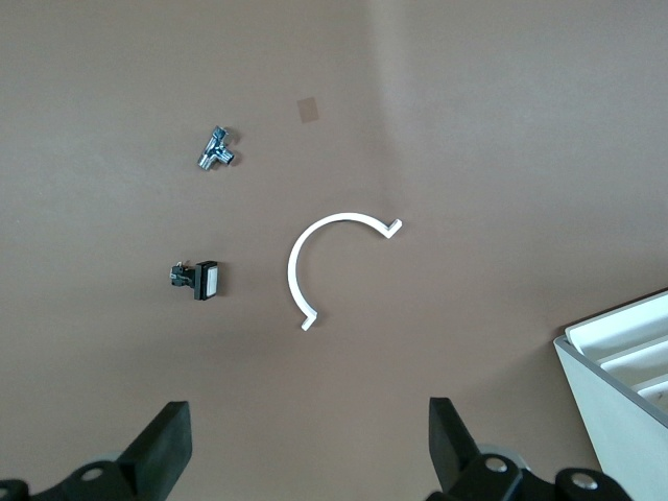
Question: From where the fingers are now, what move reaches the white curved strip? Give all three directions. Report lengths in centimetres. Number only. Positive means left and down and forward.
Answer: (-2, -8, 39)

